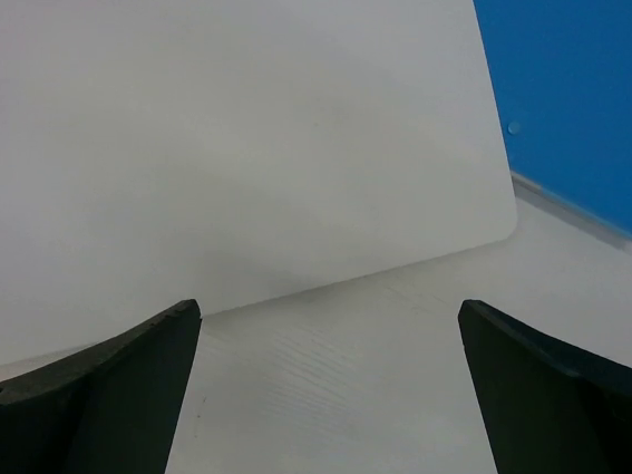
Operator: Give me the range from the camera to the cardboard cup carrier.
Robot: I can't spot any cardboard cup carrier.
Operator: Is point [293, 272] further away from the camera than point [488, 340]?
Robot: Yes
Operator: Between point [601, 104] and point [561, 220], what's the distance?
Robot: Approx. 7.4 centimeters
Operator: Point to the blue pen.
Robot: There isn't a blue pen in this view.
